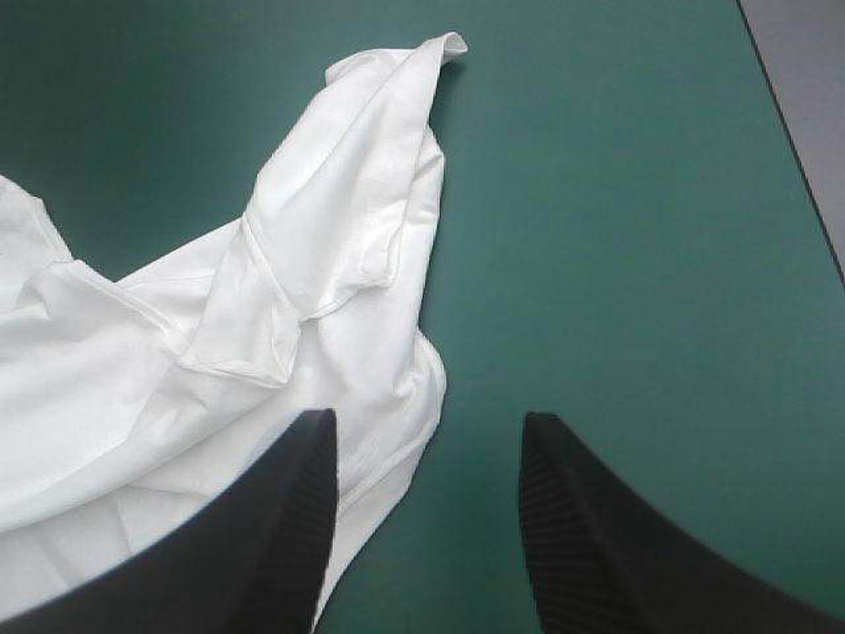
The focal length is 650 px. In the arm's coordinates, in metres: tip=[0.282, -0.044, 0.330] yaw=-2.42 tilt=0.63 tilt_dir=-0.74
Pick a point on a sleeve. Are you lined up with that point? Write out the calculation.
Sleeve: pixel (350, 200)
Where the gripper would land, going straight down: (456, 462)
Gap right in the picture ≈ -0.063 m
Gap up in the picture ≈ 0.147 m
Picture right, in the arm's axes = (cos(yaw), sin(yaw)) = (cos(-2.42), sin(-2.42)) = (-0.751, -0.661)
Picture up, in the arm's axes = (-sin(yaw), cos(yaw)) = (0.661, -0.751)
Move = gap right × picture right + gap up × picture up = -0.063 × (-0.751, -0.661) + 0.147 × (0.661, -0.751) = (0.144, -0.069) m
Goal = tip + move = (0.282, -0.044) + (0.144, -0.069) = (0.426, -0.113) m
Length of the move = √(0.144² + (-0.069)²) = 0.160 m
Lined up (within 0.02 m)? 0.160 ≥ 0.02, so no
